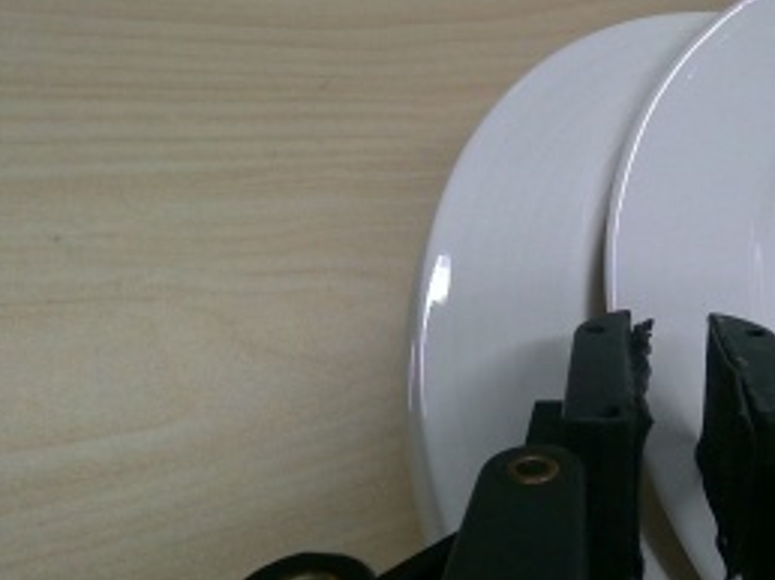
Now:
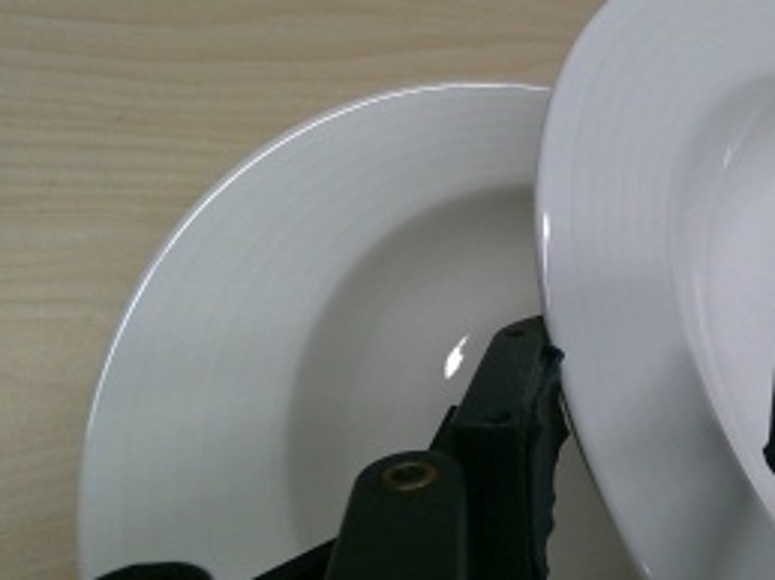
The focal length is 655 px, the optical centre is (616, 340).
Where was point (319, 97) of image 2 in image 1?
[501, 55]
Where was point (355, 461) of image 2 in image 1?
hidden
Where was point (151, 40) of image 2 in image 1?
[338, 7]
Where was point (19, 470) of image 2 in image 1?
[295, 444]
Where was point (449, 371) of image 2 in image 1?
hidden
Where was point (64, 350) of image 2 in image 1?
[313, 321]
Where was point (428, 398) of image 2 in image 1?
hidden
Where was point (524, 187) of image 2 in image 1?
hidden
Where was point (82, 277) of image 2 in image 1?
[317, 247]
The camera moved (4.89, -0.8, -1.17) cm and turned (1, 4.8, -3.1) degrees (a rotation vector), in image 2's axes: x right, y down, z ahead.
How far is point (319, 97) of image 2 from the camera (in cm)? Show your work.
In image 1: (501, 55)
Lens distortion: small
Corrected for the turn = (501, 55) rotated by (-1, -4.8, 3.1) degrees = (460, 56)
Shift in x = 460 − 319 = 141 px
Pixels from centre = 460 − 616 = -156 px
Depth = (focal length × move right − pixels from centre × move ahead) / shift = (655 × 4.89 − (-156) × (-1.17)) / 141 = (3202.95 − 182.52) / 141 = 3020.43 / 141 = 21.4 cm
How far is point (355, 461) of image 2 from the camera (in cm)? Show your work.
In image 1: hidden, so can't triangulate
Depth by eye ≈ 14.6 cm
